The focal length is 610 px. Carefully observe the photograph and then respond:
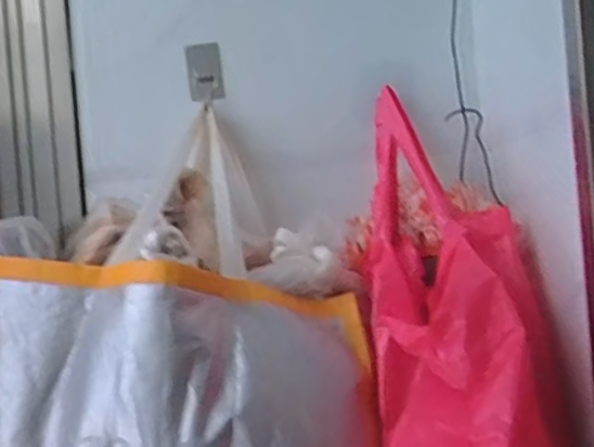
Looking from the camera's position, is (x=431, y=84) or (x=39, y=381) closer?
(x=39, y=381)

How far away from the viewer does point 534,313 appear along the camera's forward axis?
0.414 meters

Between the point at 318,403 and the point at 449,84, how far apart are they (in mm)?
252

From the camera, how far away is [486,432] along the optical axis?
343 mm

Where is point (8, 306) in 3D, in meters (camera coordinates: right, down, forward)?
(-0.192, 0.055, 0.407)

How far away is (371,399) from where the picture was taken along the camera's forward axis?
1.378 ft

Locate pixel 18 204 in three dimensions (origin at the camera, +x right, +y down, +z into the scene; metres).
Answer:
(-0.243, -0.017, 0.533)

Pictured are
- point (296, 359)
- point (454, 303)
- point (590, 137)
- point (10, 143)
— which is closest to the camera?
point (590, 137)

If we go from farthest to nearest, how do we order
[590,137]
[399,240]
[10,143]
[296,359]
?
1. [10,143]
2. [399,240]
3. [296,359]
4. [590,137]

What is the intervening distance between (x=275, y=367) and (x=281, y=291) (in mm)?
63

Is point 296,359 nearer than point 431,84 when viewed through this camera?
Yes

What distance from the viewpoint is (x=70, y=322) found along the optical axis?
40.6 centimetres

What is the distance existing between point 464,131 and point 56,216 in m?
0.349

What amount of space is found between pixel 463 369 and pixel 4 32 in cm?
45.9

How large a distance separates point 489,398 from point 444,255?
9.7 centimetres

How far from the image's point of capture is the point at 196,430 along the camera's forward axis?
14.74 inches

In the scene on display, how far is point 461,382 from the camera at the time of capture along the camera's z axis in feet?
1.231

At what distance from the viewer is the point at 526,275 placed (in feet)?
1.388

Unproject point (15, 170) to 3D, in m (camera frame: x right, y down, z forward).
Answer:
(-0.245, -0.046, 0.533)

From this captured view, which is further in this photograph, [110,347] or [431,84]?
[431,84]

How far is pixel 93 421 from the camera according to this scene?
37.7cm

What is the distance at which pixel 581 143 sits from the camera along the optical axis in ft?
1.164
